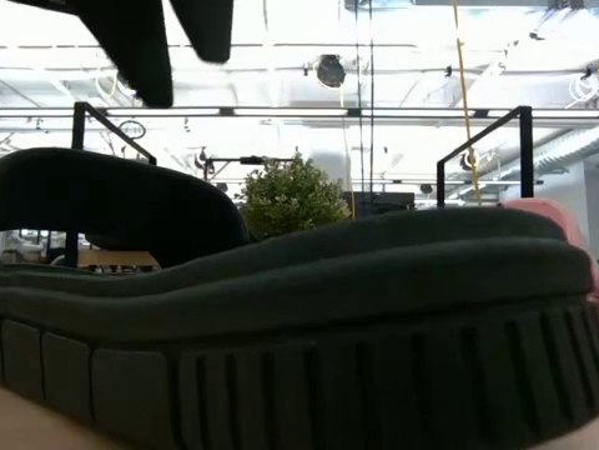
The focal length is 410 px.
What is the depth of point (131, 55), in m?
0.155
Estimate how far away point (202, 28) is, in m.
0.129
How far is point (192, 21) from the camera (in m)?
0.127
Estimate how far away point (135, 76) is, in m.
0.156
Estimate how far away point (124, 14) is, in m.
0.158
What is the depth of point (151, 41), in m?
0.163
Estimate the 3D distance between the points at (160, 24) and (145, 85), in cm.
3.2
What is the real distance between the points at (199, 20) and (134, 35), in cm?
4.5
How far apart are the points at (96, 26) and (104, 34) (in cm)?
0.4
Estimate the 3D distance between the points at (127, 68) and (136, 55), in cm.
0.6
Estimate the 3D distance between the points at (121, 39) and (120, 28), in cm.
0.5
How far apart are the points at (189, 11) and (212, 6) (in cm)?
0.9
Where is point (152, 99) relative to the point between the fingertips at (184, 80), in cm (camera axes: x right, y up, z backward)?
-1.4, -0.4, -0.9
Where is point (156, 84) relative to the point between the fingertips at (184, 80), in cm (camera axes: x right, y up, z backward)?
-1.4, 0.3, -1.1
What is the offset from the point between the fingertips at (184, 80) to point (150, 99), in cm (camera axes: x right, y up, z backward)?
-1.5, -0.4, -0.9
